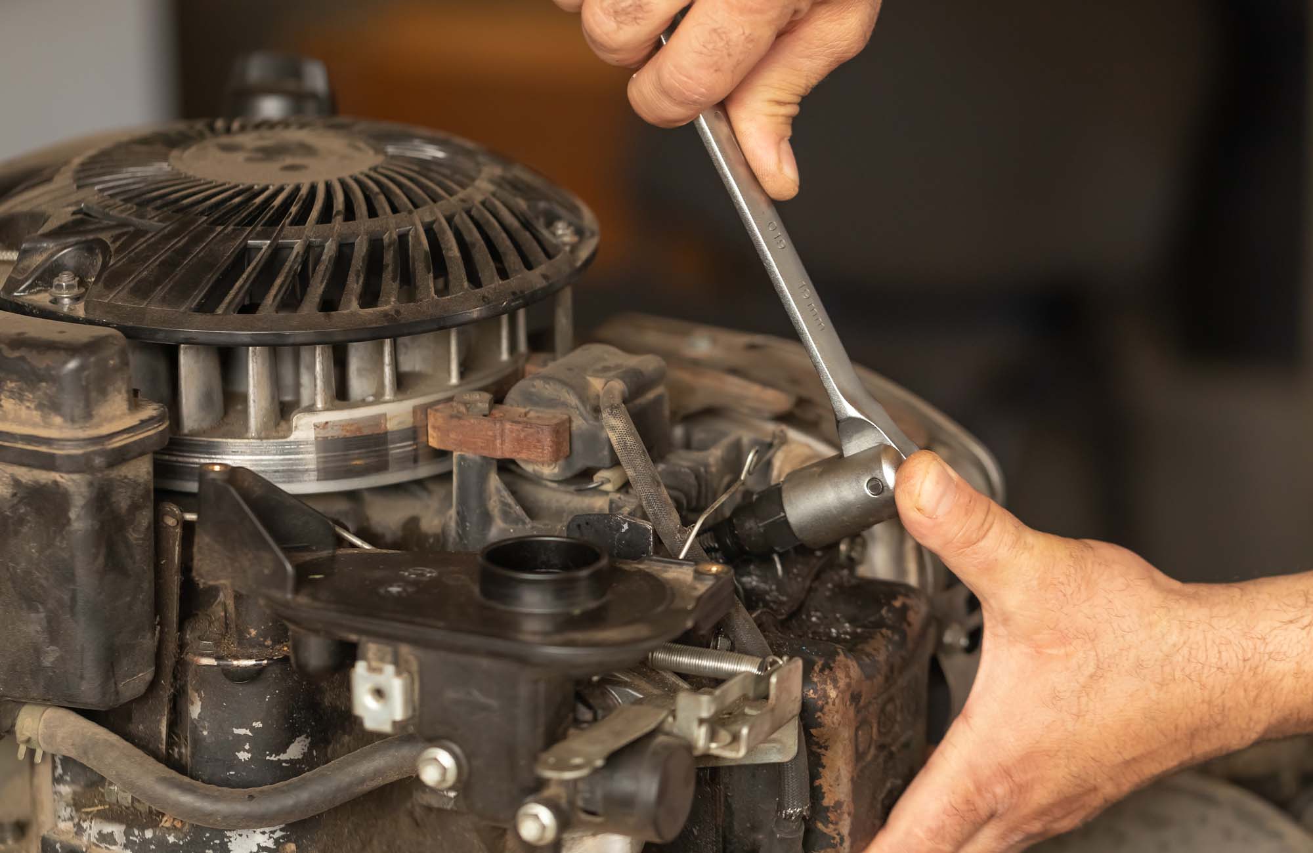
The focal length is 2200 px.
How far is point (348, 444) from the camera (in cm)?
72.3
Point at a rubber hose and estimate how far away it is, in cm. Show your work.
Pixel: (214, 796)
Endpoints: (37, 741), (411, 773)
Apparent span = √((411 − 37)² + (773 − 741)²) = 375 px
Actual span ≈ 11.5 cm
Distance = focal length × actual span / apparent span = 2200 × 11.5 / 375 = 67.5 cm
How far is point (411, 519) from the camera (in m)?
0.75
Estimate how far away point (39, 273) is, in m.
0.71
